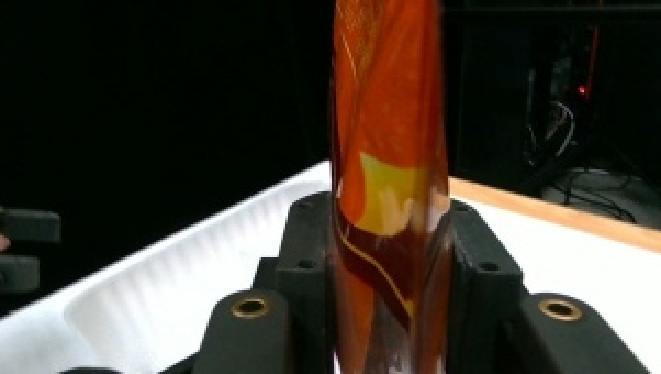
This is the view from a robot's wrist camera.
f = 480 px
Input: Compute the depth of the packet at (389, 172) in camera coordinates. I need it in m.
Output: 0.068 metres
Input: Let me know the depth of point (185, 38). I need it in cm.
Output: 123.2 centimetres
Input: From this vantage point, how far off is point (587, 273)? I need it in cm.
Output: 40.1 centimetres
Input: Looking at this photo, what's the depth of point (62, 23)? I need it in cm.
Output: 103.9 centimetres
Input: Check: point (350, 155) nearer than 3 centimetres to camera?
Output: No
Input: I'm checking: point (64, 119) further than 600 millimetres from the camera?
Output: Yes
